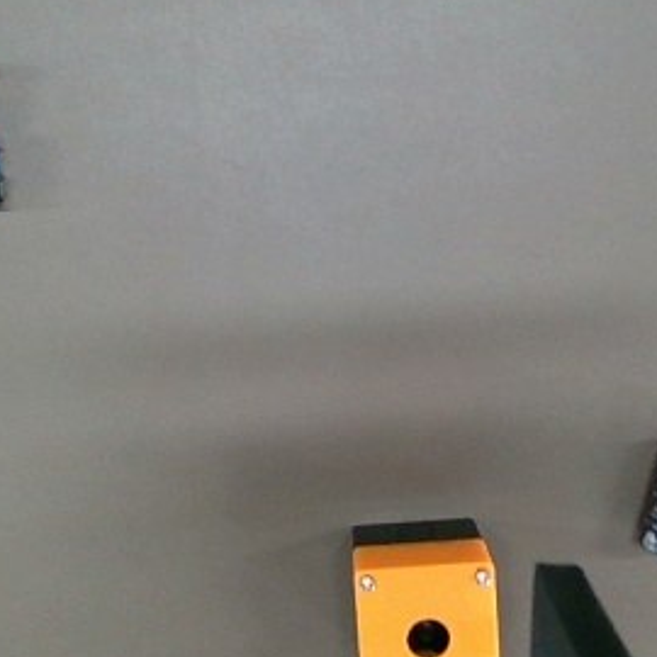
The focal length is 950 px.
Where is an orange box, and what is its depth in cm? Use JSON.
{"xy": [427, 594], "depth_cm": 48.2}
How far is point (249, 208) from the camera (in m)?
0.524
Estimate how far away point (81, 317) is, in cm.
53.0
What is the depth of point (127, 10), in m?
0.516
